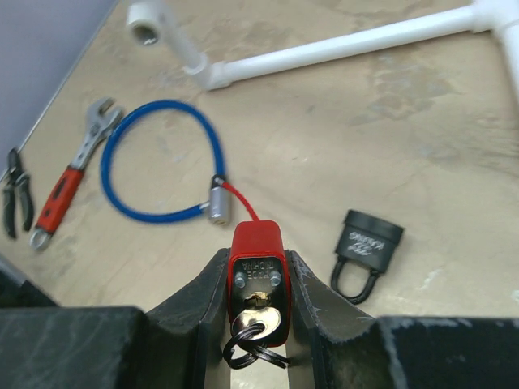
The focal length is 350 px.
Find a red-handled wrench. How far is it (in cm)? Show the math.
Position in the image: (102, 121)
Edge pixels: (29, 243), (112, 100)
Span in the image = sqrt((112 - 29)**2 + (243 - 100)**2) = 165 px
Physical span ~ 25.3 cm
Depth = focal length * physical span / span in the image = 350 * 25.3 / 165 = 53.7 cm
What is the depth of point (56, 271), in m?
0.49
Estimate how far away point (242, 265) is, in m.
0.11
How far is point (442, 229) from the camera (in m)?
0.34
